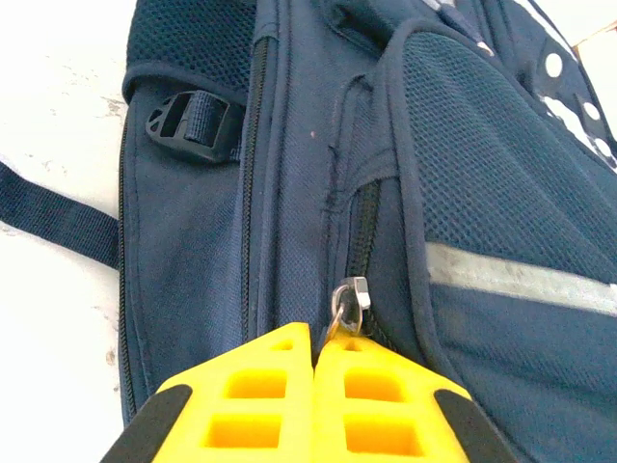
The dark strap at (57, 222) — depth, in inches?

7.6 inches

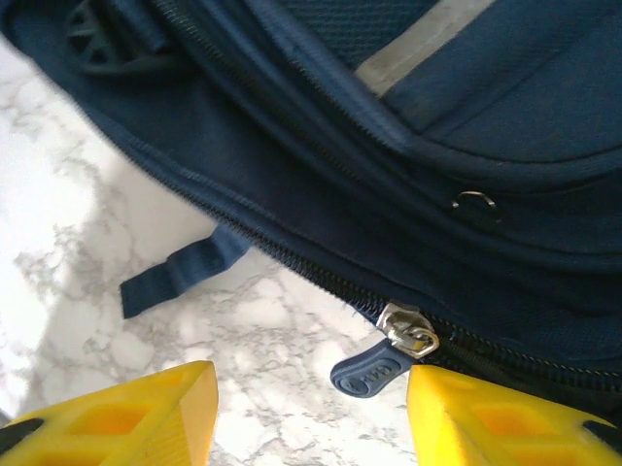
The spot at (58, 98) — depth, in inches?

12.9 inches

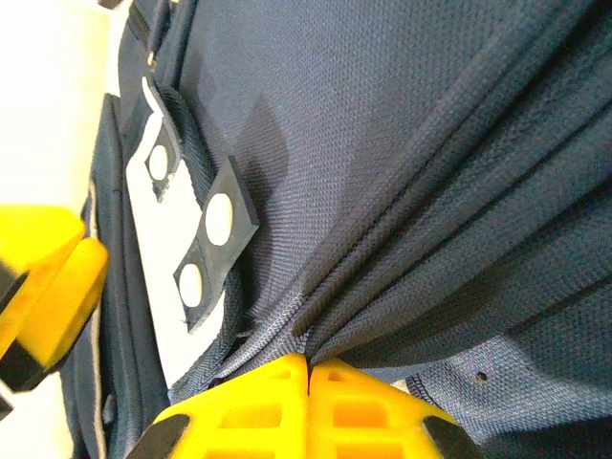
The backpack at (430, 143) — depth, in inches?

2.7 inches

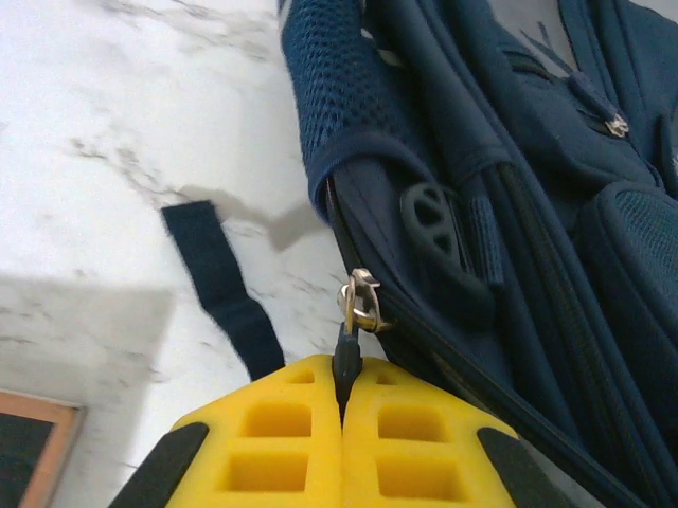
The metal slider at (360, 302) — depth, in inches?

3.1 inches

